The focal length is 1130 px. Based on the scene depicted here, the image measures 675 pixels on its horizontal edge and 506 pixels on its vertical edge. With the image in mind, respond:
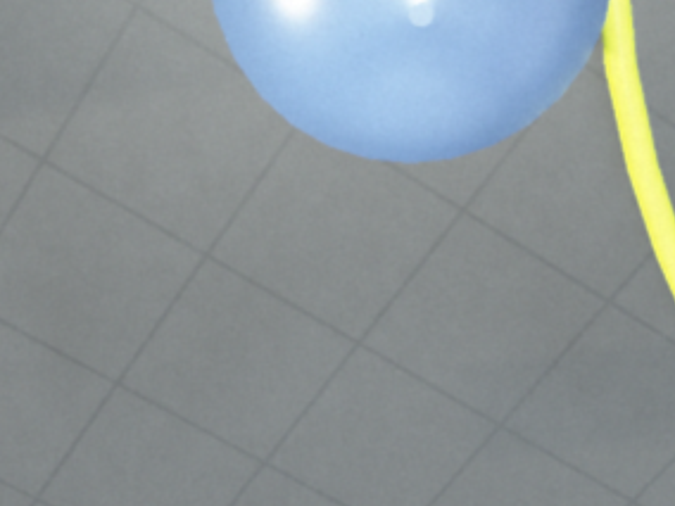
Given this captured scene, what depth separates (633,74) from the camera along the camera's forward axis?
0.14 metres

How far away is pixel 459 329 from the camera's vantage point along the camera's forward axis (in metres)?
0.17

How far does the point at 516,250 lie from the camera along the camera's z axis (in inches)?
6.25

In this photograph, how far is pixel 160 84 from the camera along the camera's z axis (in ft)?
0.49

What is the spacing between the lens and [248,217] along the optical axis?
157 mm

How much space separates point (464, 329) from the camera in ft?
0.54
